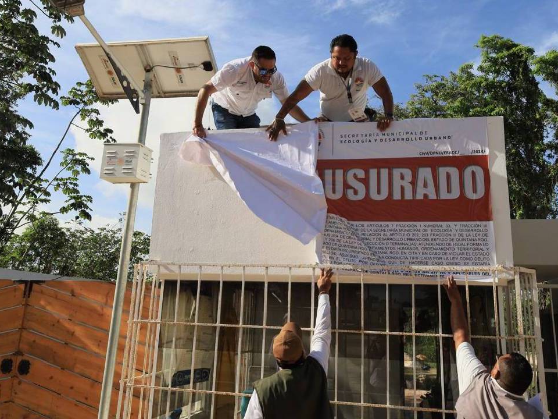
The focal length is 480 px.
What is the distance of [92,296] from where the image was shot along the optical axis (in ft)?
16.3

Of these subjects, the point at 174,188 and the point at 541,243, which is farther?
the point at 541,243

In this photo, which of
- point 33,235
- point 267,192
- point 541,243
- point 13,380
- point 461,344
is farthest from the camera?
point 33,235

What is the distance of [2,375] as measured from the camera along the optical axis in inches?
195

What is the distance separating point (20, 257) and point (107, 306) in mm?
14747

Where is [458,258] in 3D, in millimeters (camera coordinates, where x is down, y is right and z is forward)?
(393, 1440, 3786)

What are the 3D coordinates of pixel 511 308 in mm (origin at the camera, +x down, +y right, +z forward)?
(768, 1811, 3682)

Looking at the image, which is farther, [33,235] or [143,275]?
[33,235]

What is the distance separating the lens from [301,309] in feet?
13.8

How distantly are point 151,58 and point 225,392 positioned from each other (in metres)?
3.14

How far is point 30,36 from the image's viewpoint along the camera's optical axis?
11.4 metres

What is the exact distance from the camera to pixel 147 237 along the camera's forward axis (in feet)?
73.8

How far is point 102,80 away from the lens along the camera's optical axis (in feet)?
16.4

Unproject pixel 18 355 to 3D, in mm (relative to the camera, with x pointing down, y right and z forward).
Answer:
(1502, -2671, 4937)

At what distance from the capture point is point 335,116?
4858 mm

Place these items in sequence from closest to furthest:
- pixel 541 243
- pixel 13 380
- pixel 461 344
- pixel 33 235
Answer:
pixel 461 344 → pixel 13 380 → pixel 541 243 → pixel 33 235

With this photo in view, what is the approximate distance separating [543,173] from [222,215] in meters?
13.1

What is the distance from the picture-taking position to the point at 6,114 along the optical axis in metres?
11.7

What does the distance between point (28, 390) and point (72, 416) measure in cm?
56

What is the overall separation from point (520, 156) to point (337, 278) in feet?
42.6

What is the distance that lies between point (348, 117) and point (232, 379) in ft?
8.98

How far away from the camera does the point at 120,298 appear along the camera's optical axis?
394cm

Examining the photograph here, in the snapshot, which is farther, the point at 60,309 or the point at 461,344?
the point at 60,309
